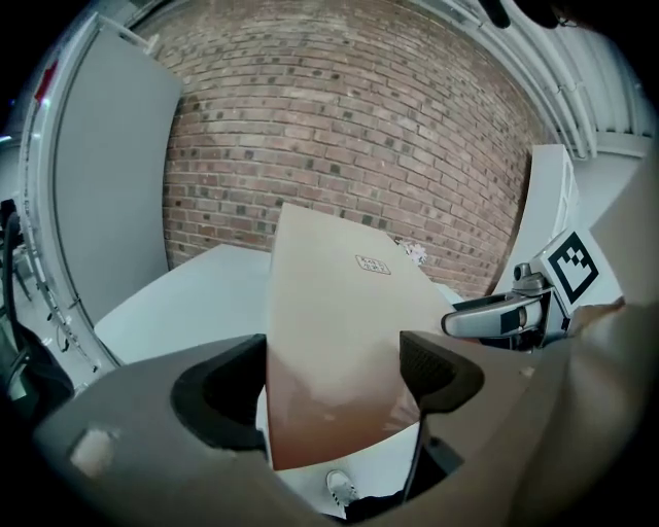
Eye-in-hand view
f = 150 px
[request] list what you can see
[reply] gripper jaws, pale boxy object, white table, brick wall, grey panel, second gripper with black-and-white marker, shoe
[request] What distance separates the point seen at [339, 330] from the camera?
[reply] 9.4 cm.
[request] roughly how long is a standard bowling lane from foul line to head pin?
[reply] It's 60 feet, or about 18.3 m.
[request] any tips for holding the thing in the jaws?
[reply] Grip it evenly on both sides with just enough force to stop it slipping, so the faces don't dent.
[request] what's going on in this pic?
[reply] A gripper has a large pale, flat-sided object between its jaws above a white table, with a brick wall behind.
